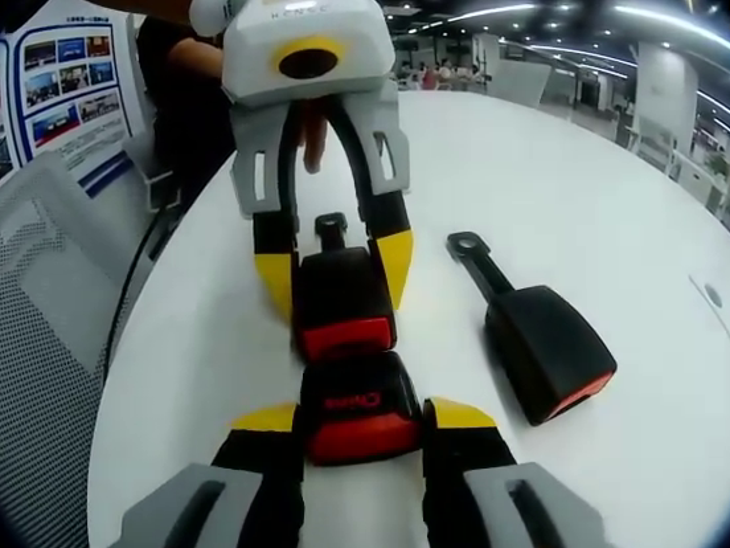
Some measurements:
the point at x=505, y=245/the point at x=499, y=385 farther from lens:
The point at x=505, y=245.
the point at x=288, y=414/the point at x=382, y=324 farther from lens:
The point at x=382, y=324.
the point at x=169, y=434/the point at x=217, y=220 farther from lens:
The point at x=217, y=220.
